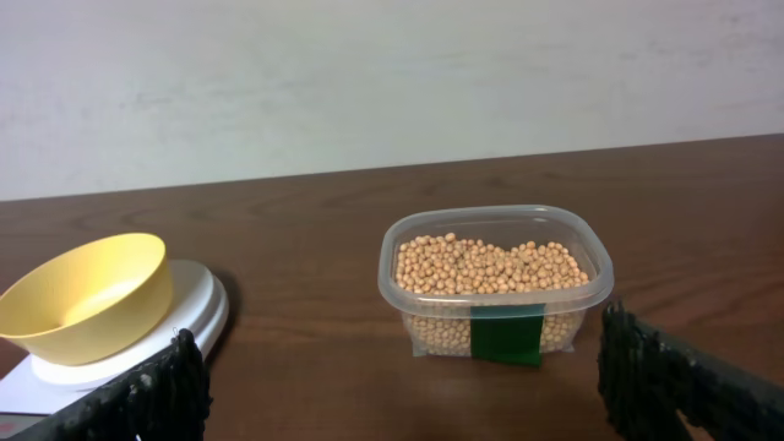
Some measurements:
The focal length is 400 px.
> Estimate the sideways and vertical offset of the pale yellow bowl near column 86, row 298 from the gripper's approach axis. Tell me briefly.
Go 261 mm to the left and 132 mm down.
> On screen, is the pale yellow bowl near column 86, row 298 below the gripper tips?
No.
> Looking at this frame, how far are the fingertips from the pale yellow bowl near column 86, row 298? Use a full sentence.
The Euclidean distance from the gripper fingertips to the pale yellow bowl near column 86, row 298 is 357 mm.
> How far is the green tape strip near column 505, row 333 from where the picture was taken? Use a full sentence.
The depth of the green tape strip near column 505, row 333 is 270 mm.
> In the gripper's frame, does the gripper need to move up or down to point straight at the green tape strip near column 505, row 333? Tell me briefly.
It's down in the gripper's frame.
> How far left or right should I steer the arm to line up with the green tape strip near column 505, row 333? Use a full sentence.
Compared with the fingertips, the green tape strip near column 505, row 333 sits off to the side by 78 mm to the right.
